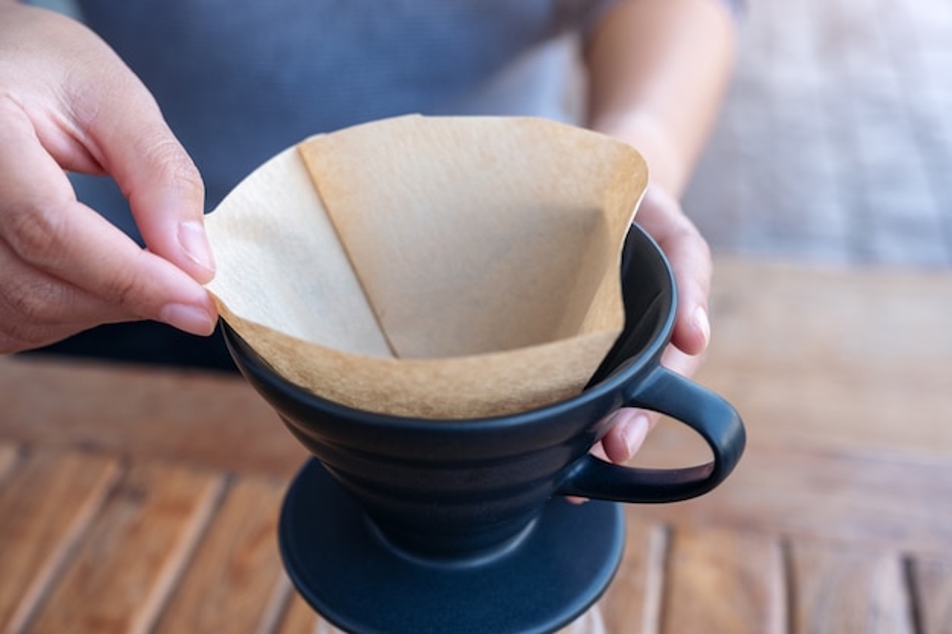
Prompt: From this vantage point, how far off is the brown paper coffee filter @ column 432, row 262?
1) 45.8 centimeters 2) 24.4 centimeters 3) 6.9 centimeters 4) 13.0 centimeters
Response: 1

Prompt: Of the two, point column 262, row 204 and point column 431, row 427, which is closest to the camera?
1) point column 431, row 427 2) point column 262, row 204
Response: 1

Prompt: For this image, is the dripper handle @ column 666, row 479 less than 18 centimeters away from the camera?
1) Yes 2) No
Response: 2

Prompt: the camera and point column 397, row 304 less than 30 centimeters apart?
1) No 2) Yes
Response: 1

